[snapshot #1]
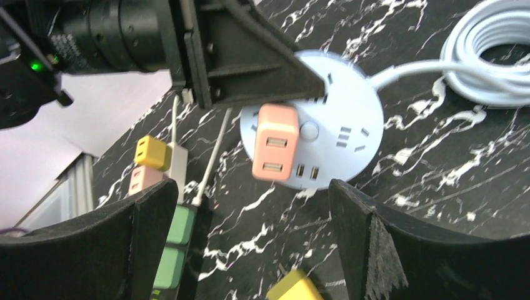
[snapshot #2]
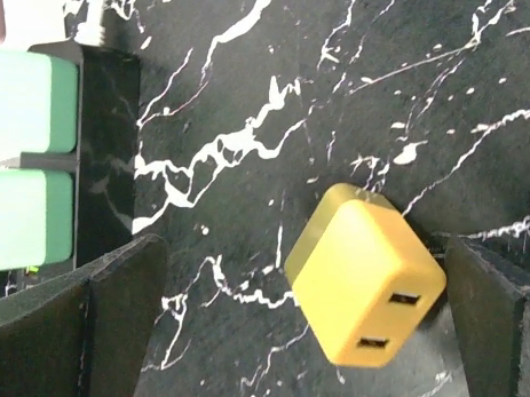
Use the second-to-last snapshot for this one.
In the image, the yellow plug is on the left.
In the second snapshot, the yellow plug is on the right.
